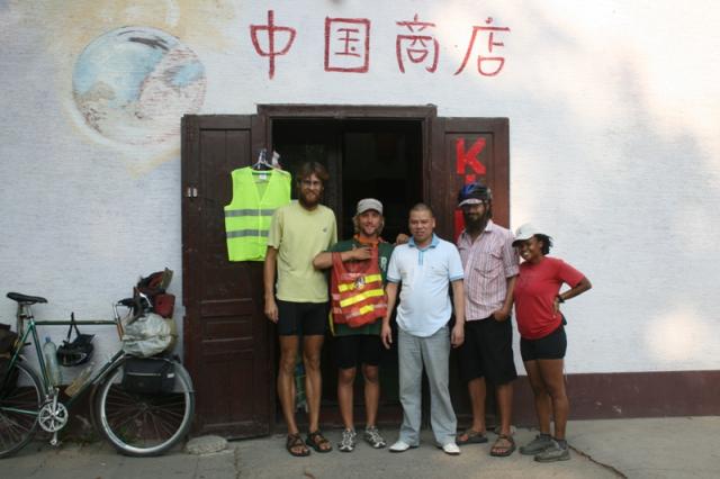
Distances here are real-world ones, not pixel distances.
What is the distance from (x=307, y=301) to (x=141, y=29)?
2463mm

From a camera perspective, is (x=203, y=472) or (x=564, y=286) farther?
(x=564, y=286)

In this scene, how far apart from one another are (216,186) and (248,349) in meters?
1.26

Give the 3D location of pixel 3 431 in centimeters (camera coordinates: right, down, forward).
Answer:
(-256, 138, 473)

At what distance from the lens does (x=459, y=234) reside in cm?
520

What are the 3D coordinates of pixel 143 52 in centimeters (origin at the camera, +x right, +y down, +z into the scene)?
(-166, -144, 506)

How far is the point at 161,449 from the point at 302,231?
1.83 meters

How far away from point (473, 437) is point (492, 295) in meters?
1.08

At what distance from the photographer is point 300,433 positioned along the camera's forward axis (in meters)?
5.12

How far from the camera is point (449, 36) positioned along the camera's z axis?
5320 millimetres

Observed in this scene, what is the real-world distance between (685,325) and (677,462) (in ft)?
4.63

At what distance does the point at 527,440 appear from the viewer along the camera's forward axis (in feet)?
16.4

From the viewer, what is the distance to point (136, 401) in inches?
193

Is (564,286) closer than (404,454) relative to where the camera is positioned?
No

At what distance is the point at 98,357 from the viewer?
4996 millimetres

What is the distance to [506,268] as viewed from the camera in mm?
4719

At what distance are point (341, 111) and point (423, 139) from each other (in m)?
0.70

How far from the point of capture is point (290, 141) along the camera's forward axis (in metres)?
6.11

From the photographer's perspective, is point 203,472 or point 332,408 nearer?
point 203,472

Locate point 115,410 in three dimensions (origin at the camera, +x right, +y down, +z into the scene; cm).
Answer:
(-182, 128, 491)

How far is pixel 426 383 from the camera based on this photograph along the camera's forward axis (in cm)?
521
